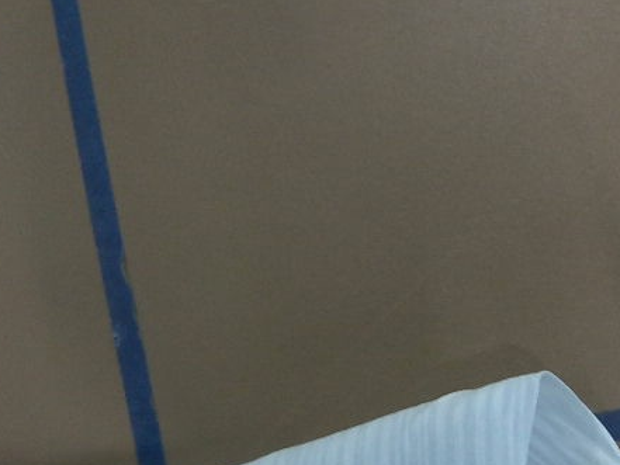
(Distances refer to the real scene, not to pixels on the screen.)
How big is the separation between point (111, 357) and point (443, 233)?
120 mm

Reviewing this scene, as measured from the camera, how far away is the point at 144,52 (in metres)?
0.239

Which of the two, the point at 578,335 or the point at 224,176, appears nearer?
the point at 578,335

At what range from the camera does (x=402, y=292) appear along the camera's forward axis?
0.211 metres

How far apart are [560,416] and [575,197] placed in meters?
0.070

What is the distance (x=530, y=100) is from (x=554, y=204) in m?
0.036

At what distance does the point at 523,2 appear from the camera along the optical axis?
0.706ft

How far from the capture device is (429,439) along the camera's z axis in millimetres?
195

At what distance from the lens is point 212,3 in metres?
0.236

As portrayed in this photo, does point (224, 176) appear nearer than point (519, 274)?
No

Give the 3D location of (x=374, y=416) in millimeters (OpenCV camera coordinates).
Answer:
(21, 59, 207)

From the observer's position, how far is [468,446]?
0.632ft

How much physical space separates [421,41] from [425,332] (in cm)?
9.8

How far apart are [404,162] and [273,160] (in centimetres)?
4.5

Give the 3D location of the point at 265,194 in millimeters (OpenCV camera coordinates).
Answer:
(-15, -13, 224)

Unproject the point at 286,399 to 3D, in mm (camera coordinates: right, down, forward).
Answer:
(-8, 55, 213)

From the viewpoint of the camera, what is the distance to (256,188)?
225 millimetres

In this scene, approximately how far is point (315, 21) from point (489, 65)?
6.2cm

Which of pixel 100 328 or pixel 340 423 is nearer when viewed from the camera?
pixel 340 423

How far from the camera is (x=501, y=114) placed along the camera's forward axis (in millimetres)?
213

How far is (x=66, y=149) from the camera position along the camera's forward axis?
0.787 ft
